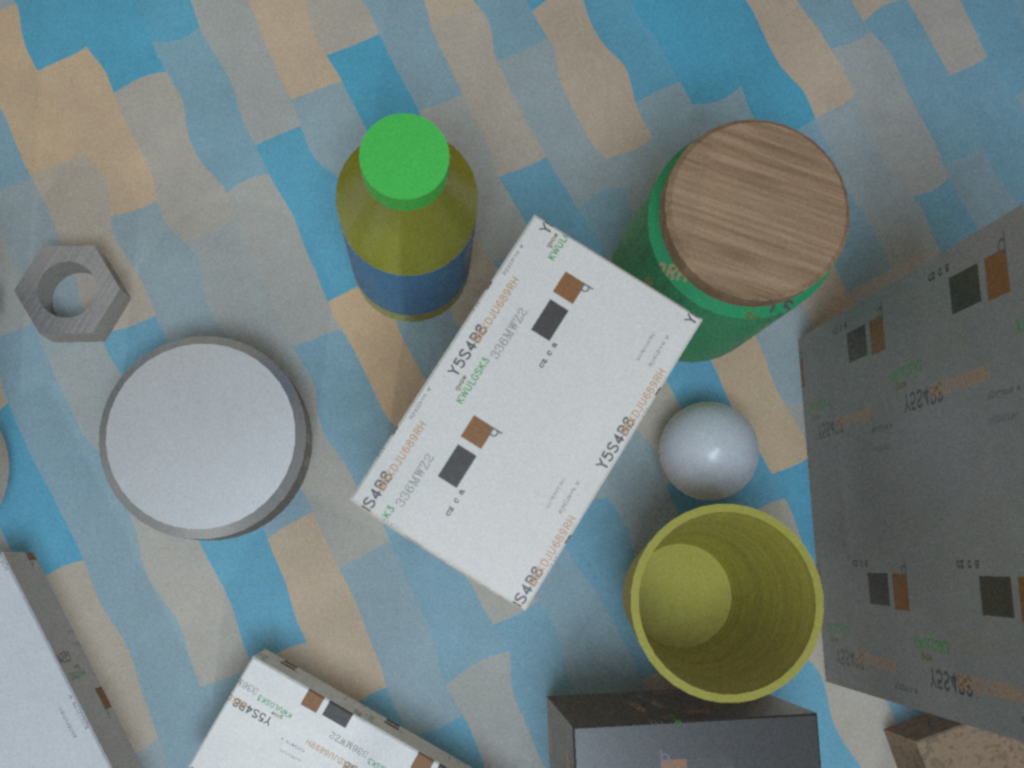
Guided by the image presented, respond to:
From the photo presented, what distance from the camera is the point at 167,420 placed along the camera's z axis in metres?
0.487

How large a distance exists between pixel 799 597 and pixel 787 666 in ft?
0.093

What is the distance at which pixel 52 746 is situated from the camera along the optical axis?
1.515 ft

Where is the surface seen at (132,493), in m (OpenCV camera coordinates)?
(-0.155, 0.045, 0.482)

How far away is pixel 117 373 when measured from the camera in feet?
1.717

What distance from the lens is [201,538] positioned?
1.590 ft

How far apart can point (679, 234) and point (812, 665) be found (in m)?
0.219

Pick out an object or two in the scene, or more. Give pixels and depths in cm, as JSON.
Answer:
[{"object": "ball", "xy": [709, 451], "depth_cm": 49.3}, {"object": "cup", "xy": [725, 603], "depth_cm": 52.3}]

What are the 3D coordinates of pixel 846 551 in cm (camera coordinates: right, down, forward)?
(13.9, 7.0, 49.2)

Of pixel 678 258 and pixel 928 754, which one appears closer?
pixel 678 258

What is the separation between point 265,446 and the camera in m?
0.488

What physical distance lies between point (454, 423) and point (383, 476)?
0.087 feet

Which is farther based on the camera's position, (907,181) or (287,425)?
(907,181)

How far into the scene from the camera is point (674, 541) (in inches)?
20.22

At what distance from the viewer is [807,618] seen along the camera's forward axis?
44.7 centimetres

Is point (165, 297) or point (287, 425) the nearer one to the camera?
point (287, 425)

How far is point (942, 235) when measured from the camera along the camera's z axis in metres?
0.559

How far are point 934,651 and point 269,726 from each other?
253 mm
